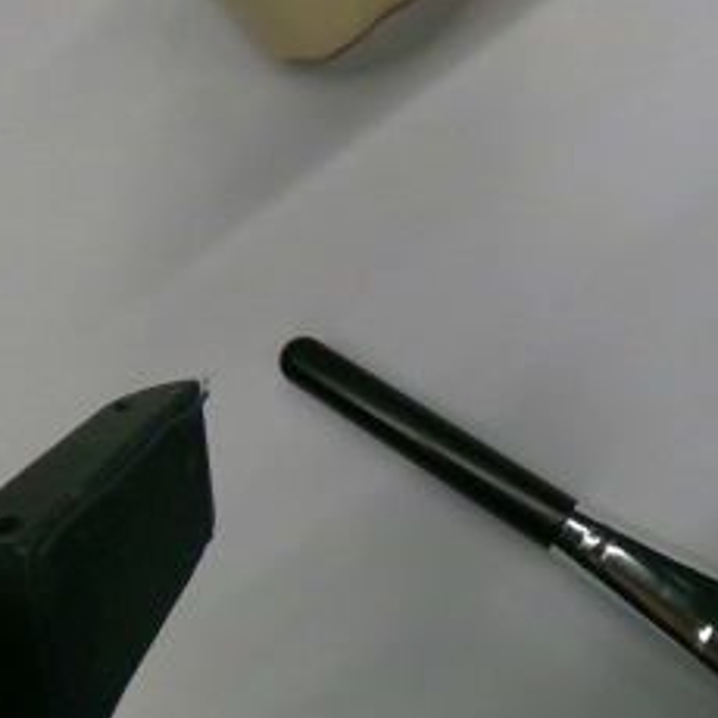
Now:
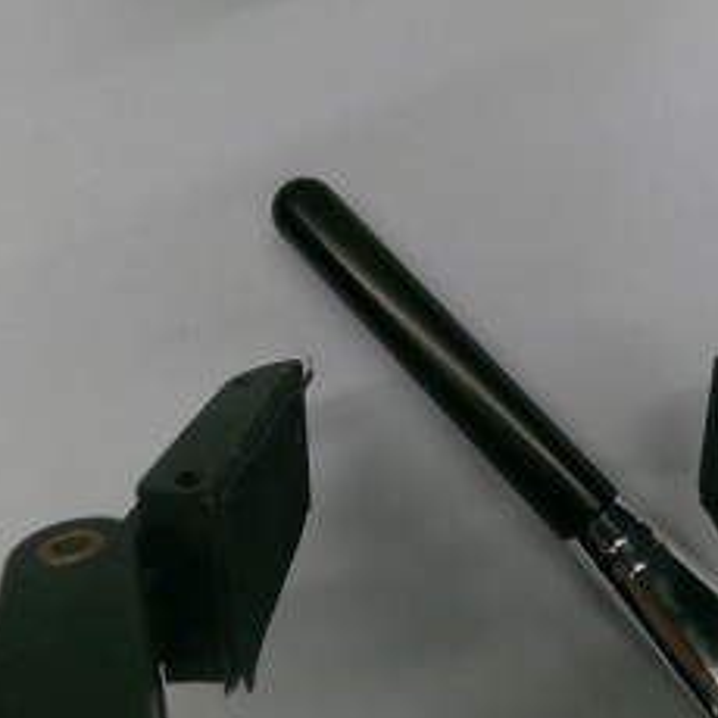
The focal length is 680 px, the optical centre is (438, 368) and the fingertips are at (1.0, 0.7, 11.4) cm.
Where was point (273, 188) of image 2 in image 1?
[278, 349]
